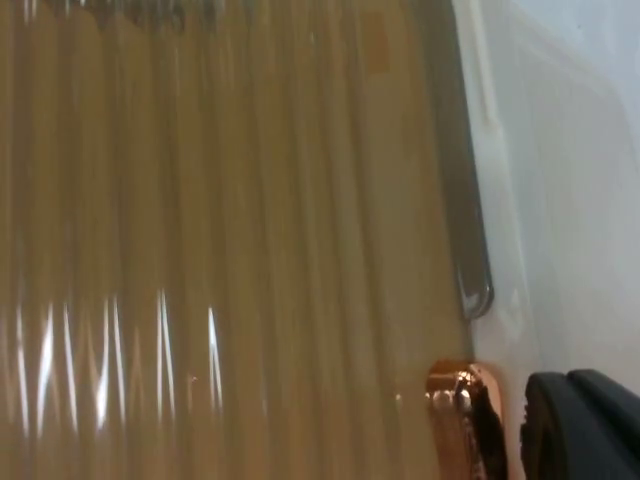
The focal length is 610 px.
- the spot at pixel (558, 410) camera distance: 10.1 centimetres
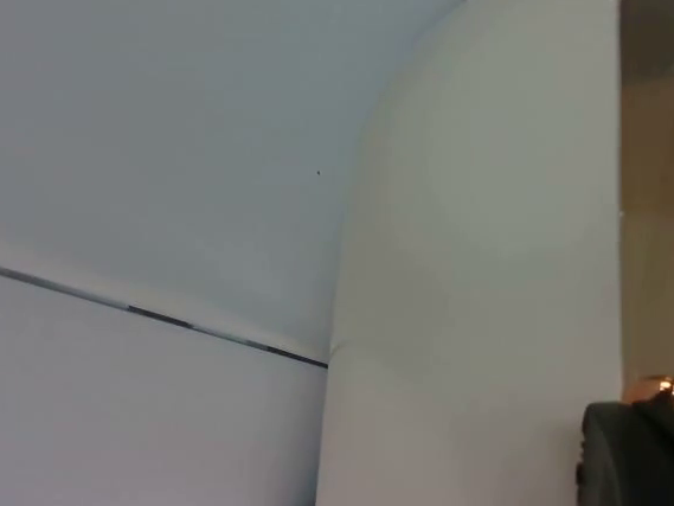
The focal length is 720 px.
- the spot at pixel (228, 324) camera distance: 41.7 centimetres
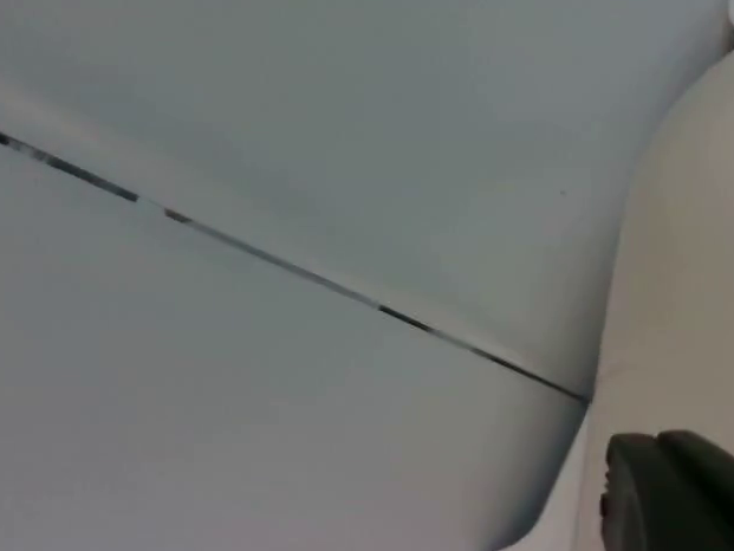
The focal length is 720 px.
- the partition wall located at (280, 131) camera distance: 32.1 centimetres
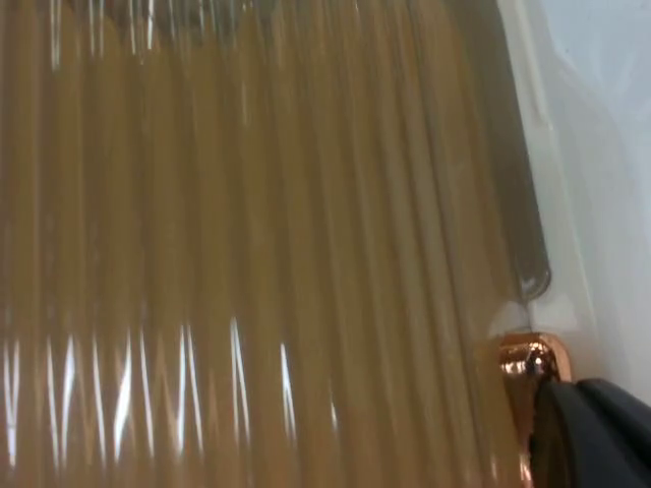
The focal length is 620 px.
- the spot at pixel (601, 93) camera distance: 27.8 centimetres
